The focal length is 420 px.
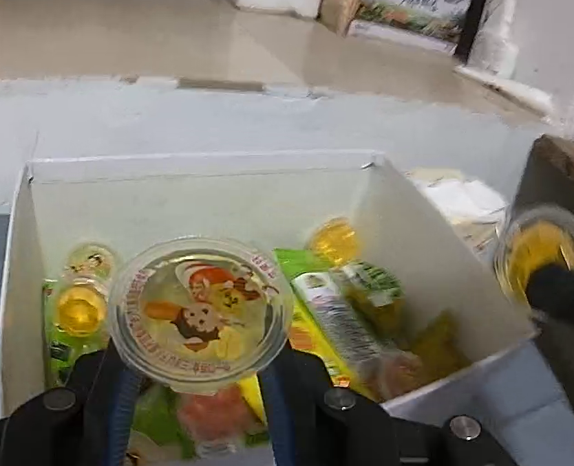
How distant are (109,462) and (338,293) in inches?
11.13

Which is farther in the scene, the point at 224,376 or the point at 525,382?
the point at 525,382

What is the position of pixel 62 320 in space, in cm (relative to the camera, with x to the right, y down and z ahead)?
(-14.3, 6.0, 24.4)

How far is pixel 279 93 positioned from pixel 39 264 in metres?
0.279

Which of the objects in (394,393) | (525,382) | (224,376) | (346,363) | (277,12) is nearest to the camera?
(224,376)

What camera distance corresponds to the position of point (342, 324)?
0.316 m

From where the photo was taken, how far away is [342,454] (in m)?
0.072

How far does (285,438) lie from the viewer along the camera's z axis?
79 mm

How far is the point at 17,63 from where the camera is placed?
332 mm

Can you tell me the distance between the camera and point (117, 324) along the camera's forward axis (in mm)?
99

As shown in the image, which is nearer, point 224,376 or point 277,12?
point 224,376

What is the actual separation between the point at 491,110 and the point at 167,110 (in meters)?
0.478

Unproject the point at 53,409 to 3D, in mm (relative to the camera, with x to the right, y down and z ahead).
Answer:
(-45, 37, 71)

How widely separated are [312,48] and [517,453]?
0.552 meters

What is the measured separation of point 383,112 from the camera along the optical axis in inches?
18.78

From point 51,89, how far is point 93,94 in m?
0.040

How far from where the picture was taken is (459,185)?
0.392 m

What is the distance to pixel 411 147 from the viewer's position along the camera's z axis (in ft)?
1.734

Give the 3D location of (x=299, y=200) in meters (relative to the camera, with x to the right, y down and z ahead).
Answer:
(0.010, -0.027, 0.351)

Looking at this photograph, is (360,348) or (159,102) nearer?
(360,348)

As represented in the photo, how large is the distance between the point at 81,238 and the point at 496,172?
2.057ft

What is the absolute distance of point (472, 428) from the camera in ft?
0.243

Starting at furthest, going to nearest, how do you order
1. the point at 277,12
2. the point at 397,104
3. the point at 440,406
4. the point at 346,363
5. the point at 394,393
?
the point at 277,12, the point at 397,104, the point at 346,363, the point at 394,393, the point at 440,406
